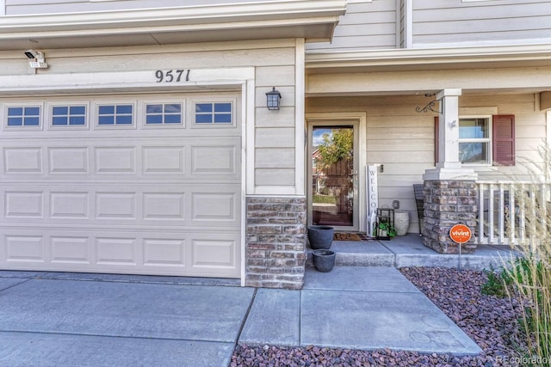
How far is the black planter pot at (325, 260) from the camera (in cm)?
355.9
